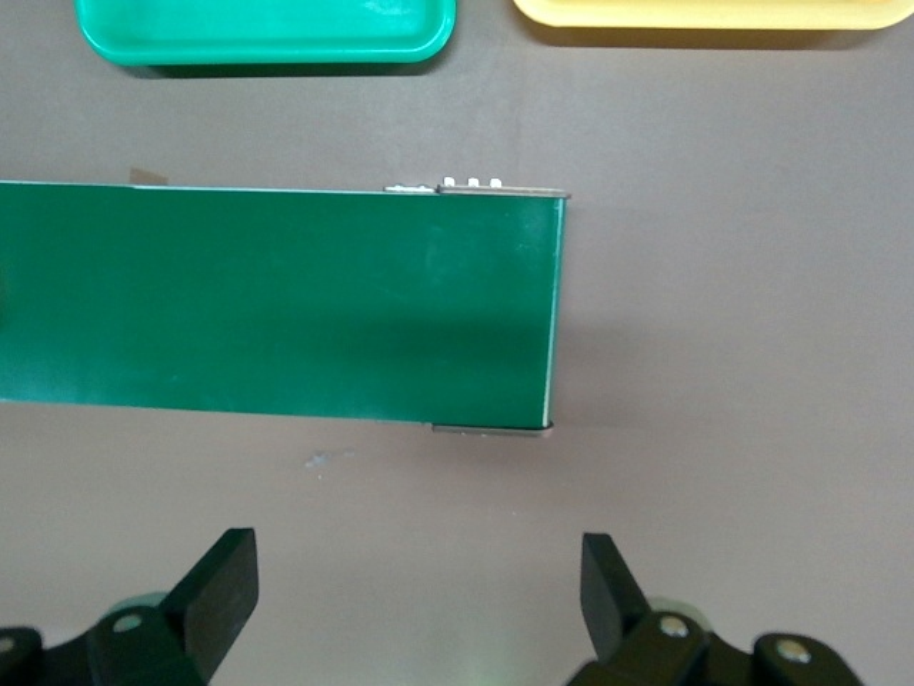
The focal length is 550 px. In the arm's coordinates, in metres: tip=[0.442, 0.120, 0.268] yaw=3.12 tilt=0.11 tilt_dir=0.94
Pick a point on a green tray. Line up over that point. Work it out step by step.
Green tray: at (132, 32)
Going straight down, the gripper lands at: (461, 371)
Gap right in the image ≈ -0.233 m
Gap up in the image ≈ 0.230 m
Image right, in the arm's axes = (cos(yaw), sin(yaw)) = (cos(3.12), sin(3.12)) = (-1.000, 0.022)
Image up, in the arm's axes = (-sin(yaw), cos(yaw)) = (-0.022, -1.000)
Move = gap right × image right + gap up × image up = -0.233 × (-1.000, 0.022) + 0.230 × (-0.022, -1.000) = (0.228, -0.235) m
Target = tip + move = (0.442, 0.120) + (0.228, -0.235) = (0.670, -0.115) m
Length of the move = √(0.228² + (-0.235)²) = 0.327 m
Lined up before the move (within 0.02 m)? 0.327 ≥ 0.02, so no
